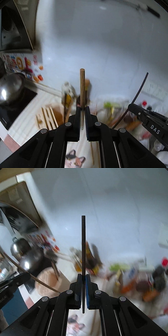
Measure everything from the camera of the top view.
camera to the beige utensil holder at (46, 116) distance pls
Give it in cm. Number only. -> 24.8
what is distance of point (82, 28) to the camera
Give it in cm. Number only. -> 29.9
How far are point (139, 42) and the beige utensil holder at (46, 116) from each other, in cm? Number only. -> 49.5
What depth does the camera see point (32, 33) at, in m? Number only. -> 0.337
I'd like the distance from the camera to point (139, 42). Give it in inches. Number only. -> 10.1
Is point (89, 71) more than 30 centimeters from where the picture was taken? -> Yes.
